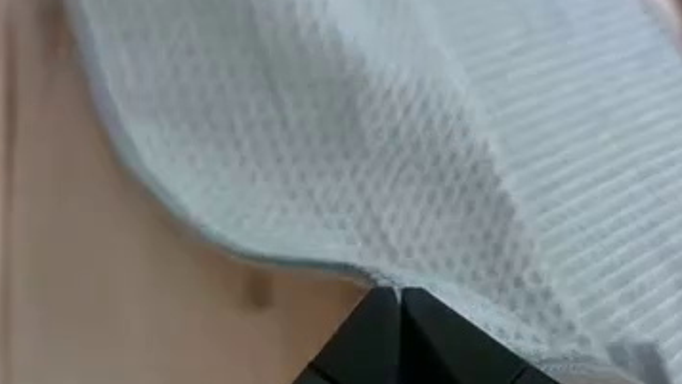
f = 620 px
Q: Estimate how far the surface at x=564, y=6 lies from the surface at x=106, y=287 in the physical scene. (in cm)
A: 25.0 centimeters.
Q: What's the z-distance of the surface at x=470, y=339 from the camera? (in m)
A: 0.083 meters.
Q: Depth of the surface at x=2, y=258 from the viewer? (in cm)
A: 20.3 centimeters.
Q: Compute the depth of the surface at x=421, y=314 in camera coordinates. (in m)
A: 0.092 meters.
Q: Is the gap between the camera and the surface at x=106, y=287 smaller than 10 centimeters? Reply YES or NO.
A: NO.
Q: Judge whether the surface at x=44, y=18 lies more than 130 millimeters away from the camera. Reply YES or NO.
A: YES.
